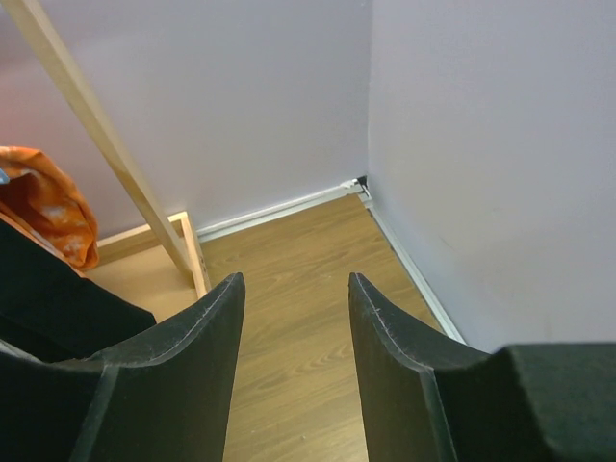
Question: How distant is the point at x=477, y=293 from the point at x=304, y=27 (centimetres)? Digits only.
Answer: 46

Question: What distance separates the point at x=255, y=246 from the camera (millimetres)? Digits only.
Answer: 704

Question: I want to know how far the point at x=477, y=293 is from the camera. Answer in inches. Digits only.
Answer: 21

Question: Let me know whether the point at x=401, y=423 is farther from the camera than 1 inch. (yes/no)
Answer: Yes.

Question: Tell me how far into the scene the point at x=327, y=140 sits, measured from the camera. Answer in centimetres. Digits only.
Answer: 70

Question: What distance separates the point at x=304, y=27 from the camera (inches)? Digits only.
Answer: 21

